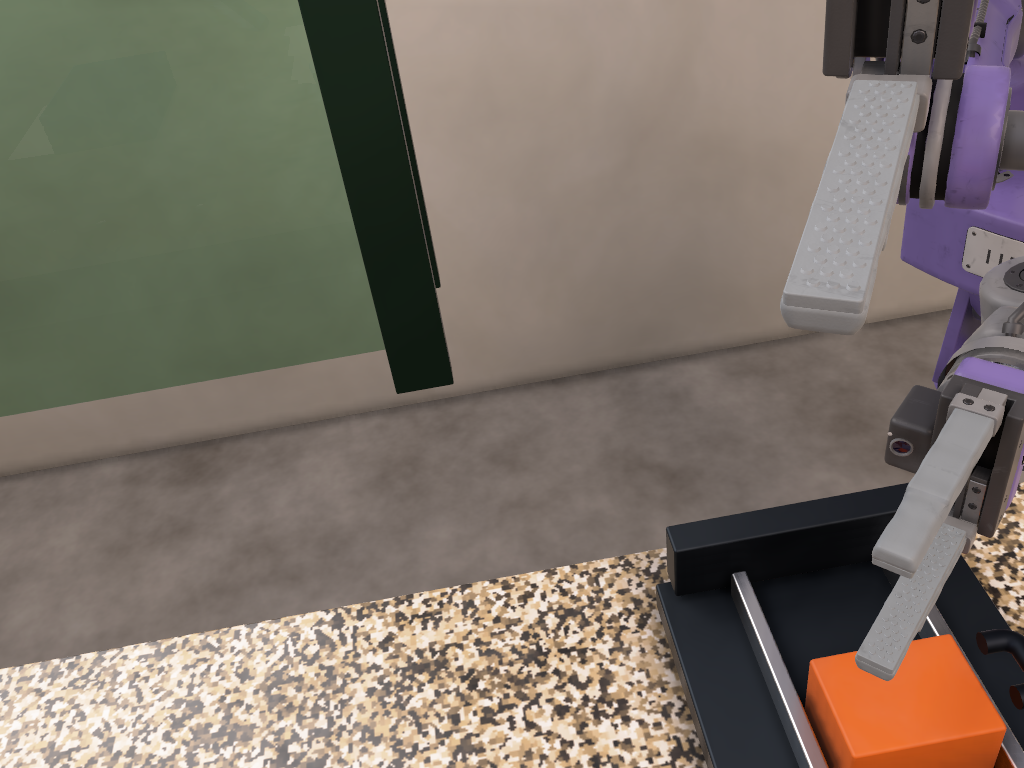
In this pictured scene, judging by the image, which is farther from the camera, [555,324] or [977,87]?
[555,324]

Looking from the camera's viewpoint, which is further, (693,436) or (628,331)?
(628,331)

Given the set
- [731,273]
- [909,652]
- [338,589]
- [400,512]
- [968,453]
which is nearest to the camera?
[968,453]

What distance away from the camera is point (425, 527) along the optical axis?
193.0 cm

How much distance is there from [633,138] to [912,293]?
0.802m

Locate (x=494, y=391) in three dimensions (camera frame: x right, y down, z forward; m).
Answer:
(-0.040, 0.017, 2.244)

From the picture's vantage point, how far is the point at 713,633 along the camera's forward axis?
612mm

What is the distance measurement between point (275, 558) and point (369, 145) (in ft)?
4.135

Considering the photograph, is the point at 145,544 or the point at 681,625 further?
the point at 145,544

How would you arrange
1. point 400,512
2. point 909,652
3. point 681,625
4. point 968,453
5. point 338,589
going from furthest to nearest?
point 400,512 → point 338,589 → point 681,625 → point 909,652 → point 968,453

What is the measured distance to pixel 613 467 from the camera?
199.9cm

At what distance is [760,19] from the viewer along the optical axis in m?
1.803

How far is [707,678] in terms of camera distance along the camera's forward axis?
58.7cm

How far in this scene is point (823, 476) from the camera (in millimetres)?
1907

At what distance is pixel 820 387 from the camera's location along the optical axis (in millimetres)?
2116

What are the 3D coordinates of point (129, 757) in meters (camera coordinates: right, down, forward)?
(-0.244, 0.238, 0.620)

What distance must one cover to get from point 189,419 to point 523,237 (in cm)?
85.9

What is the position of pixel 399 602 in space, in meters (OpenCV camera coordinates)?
(-0.080, 0.156, 0.692)

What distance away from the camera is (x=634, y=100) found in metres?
1.867

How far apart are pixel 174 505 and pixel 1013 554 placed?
177.1cm

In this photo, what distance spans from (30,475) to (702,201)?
1.614 m

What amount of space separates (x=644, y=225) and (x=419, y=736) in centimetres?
156.8

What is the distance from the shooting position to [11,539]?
2.050 meters
